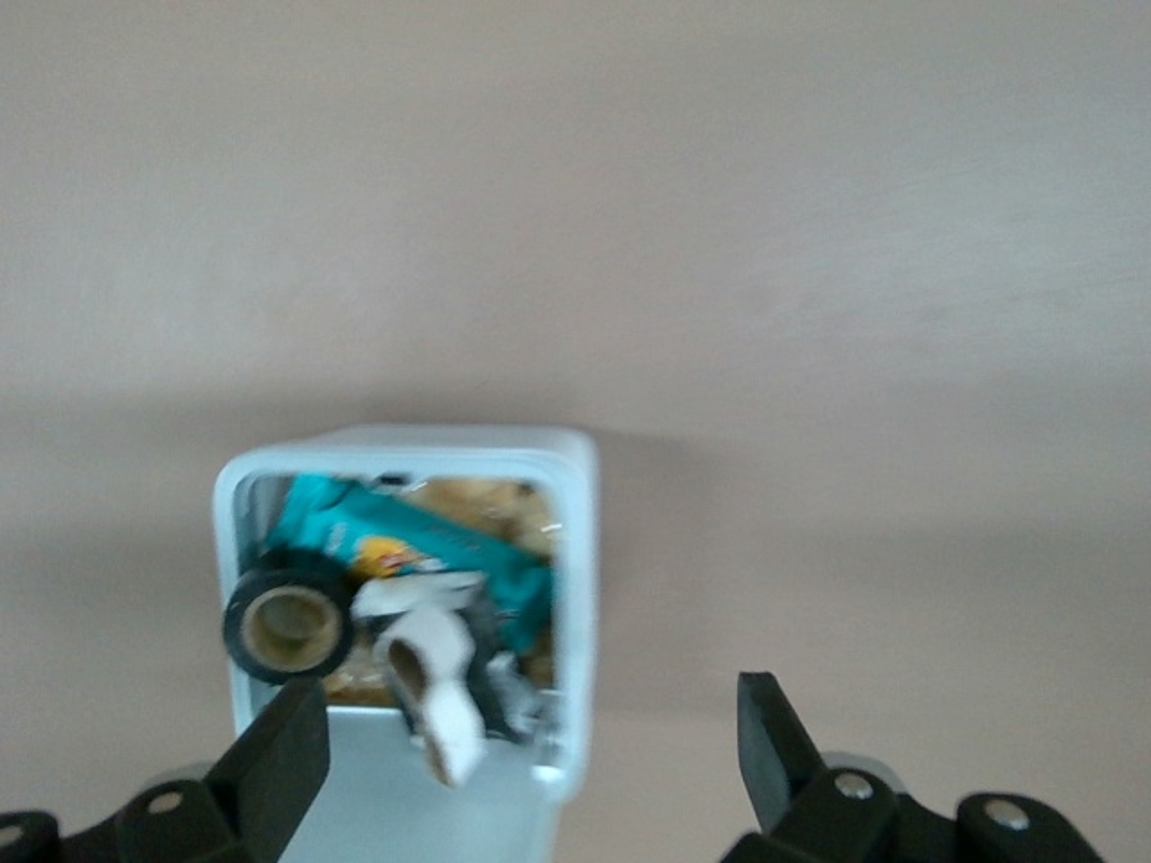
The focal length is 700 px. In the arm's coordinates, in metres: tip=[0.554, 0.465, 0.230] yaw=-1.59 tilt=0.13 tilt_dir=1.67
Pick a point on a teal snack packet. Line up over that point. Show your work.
Teal snack packet: pixel (378, 534)
Going straight down, the gripper lands at: (585, 553)
Offset right in the image ≈ -0.084 m
Offset up in the image ≈ 0.004 m
Image right, in the arm's axes = (cos(yaw), sin(yaw)) = (cos(-1.59), sin(-1.59)) = (-0.019, -1.000)
Image up, in the arm's axes = (-sin(yaw), cos(yaw)) = (1.000, -0.019)
Move = offset right × image right + offset up × image up = -0.084 × (-0.019, -1.000) + 0.004 × (1.000, -0.019) = (0.006, 0.084) m
Goal = tip + move = (0.554, 0.465) + (0.006, 0.084) = (0.560, 0.549) m
Length of the move = √(0.006² + 0.084²) = 0.084 m
Lined up before moving (within 0.02 m)? 0.084 ≥ 0.02, so no
